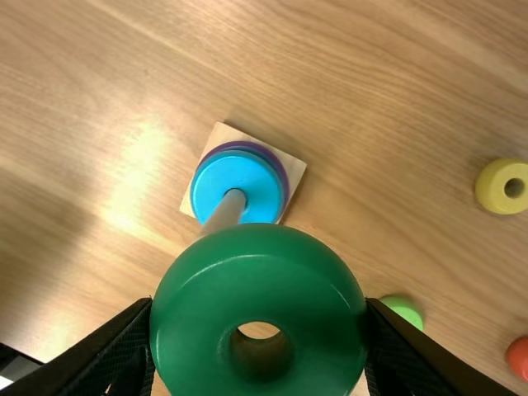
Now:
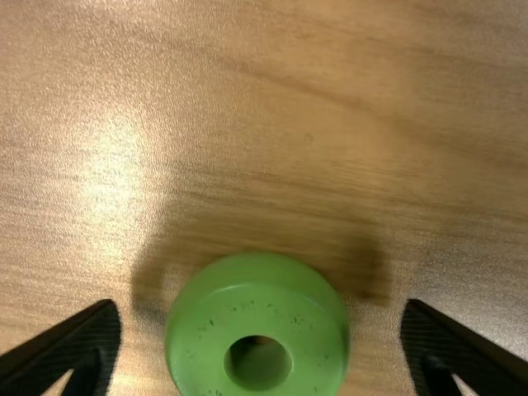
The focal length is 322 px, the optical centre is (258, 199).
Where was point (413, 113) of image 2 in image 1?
[458, 275]
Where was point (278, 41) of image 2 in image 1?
[432, 245]
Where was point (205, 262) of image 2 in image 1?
[382, 296]
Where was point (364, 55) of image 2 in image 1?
[452, 256]
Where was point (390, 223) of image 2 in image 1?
[440, 302]
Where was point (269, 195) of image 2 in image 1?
[410, 283]
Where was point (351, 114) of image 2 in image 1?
[442, 269]
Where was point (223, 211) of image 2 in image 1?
[396, 283]
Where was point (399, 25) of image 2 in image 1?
[463, 253]
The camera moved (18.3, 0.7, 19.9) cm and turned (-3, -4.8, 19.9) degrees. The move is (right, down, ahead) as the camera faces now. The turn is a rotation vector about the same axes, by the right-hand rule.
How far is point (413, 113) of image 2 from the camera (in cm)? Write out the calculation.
Same point in image 1: (458, 275)
Lens distortion: small
Without the rotation = (458, 275) rotated by (3, 4.8, -19.9) degrees = (508, 181)
Shift in x = 508 − 413 = 95 px
Pixels from centre = 508 − 258 = 250 px
Depth = (focal length × move right − pixels from centre × move ahead) ÷ shift = (322 × 18.3 − 250 × 19.9) ÷ 95 = (5892.6 − 4975) ÷ 95 = 917.6 ÷ 95 = 9.7 cm
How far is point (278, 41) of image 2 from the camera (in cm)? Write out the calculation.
Same point in image 1: (432, 245)
Lens distortion: small
Without the rotation = (432, 245) rotated by (3, 4.8, -19.9) degrees = (471, 160)
Shift in x = 471 − 278 = 193 px
Pixels from centre = 471 − 258 = 213 px
Depth = (focal length × move right − pixels from centre × move ahead) ÷ shift = (322 × 18.3 − 213 × 19.9) ÷ 193 = (5892.6 − 4238.7) ÷ 193 = 1653.9 ÷ 193 = 8.6 cm
